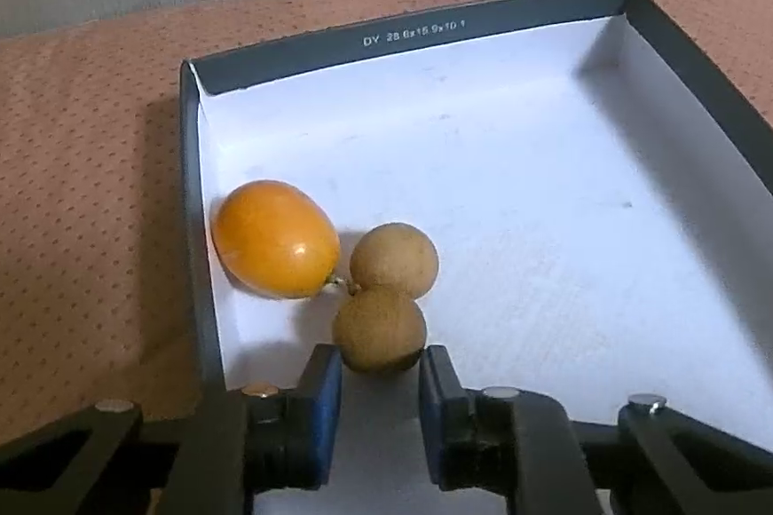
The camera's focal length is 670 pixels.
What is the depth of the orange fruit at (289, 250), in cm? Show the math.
Physical size ≈ 3.7 cm
Edge pixels: (222, 201), (328, 279)
Size in the image = √((328 − 222)² + (279 − 201)²) = 132 px
Distance from the camera = focal length × physical size / size in the image = 670 × 3.7 / 132 = 18.8 cm
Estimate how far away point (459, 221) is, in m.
0.212
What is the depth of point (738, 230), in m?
0.196
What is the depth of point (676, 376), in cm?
17.3
